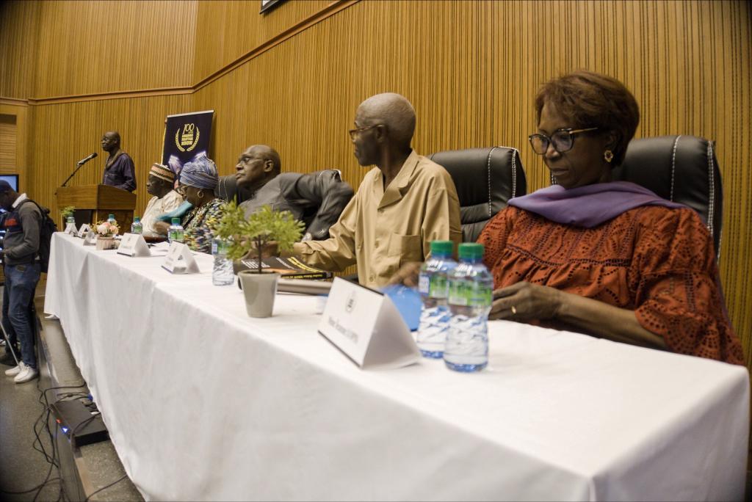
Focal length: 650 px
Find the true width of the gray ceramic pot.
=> roughly 0.10 m
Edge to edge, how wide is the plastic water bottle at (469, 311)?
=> roughly 0.06 m
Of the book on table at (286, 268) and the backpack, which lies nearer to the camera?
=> the book on table
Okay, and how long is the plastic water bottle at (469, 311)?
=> roughly 0.20 m
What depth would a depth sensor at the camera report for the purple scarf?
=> roughly 1.58 m
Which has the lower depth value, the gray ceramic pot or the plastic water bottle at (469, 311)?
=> the plastic water bottle
